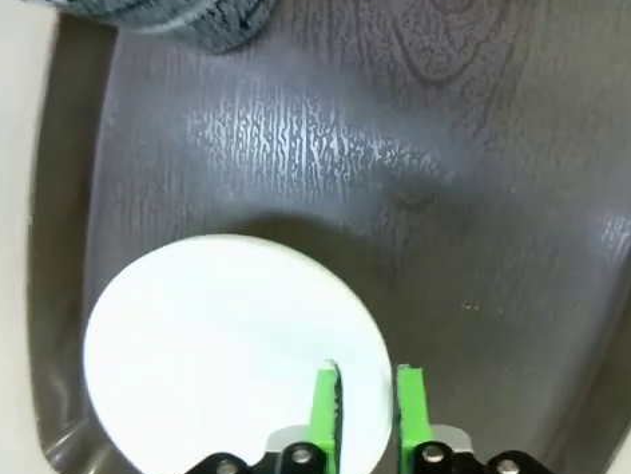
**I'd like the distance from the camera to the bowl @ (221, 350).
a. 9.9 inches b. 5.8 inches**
b

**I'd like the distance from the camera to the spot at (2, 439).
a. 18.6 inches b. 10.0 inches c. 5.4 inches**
b

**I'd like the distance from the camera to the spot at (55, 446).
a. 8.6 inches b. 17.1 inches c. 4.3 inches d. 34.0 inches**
a

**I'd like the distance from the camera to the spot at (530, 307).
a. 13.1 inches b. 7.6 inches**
b

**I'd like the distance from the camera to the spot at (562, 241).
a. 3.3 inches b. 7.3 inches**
b

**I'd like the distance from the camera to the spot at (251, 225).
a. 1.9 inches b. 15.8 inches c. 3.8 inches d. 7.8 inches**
d

